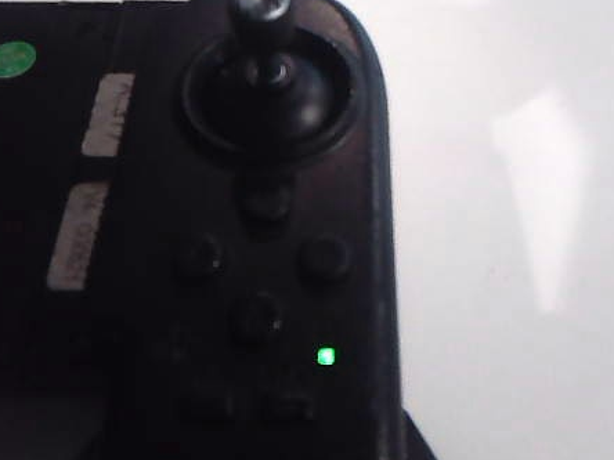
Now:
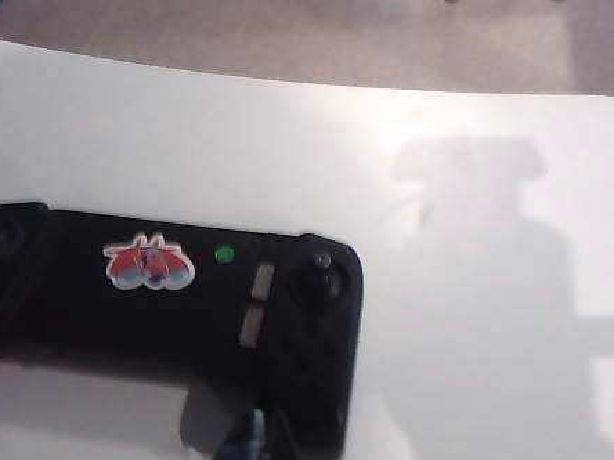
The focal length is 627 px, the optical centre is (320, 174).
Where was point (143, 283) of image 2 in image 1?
out of view
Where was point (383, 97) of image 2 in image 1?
out of view
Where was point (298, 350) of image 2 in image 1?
[217, 287]
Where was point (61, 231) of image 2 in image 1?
out of view
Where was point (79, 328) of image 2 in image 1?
out of view
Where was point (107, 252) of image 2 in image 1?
out of view
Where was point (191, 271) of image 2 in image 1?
out of view
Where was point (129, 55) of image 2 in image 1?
out of view
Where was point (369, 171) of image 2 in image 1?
out of view
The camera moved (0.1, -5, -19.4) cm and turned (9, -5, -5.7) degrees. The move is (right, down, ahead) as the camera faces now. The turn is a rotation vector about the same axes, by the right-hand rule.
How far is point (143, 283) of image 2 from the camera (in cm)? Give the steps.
Match in image 1: out of view, so can't triangulate
Depth ≈ 31.6 cm
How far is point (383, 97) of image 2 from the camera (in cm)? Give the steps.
Match in image 1: out of view, so can't triangulate
Depth ≈ 44.5 cm
